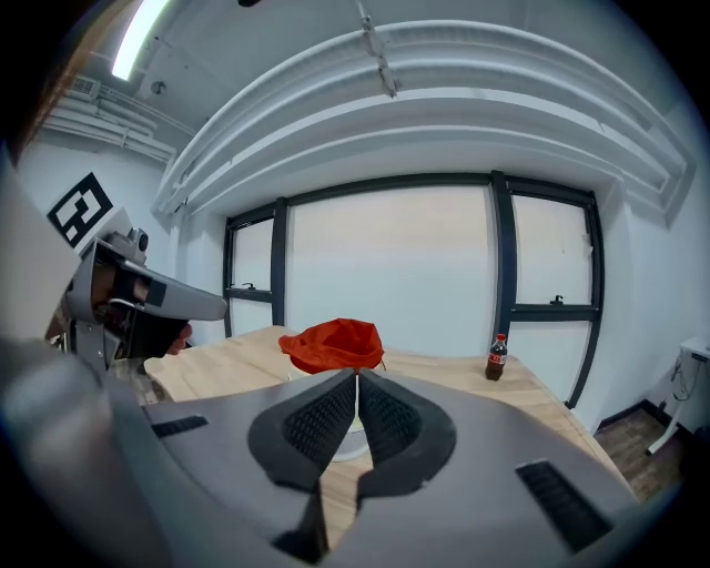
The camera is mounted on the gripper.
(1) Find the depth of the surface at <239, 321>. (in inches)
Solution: Roughly 66.6 inches.
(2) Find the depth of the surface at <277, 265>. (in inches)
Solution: Roughly 53.5 inches.
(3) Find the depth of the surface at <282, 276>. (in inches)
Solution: Roughly 54.7 inches.
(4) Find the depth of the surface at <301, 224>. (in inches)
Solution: Roughly 53.5 inches.
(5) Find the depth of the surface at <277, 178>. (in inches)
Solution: Roughly 39.8 inches.
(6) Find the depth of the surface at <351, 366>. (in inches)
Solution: Roughly 8.4 inches.
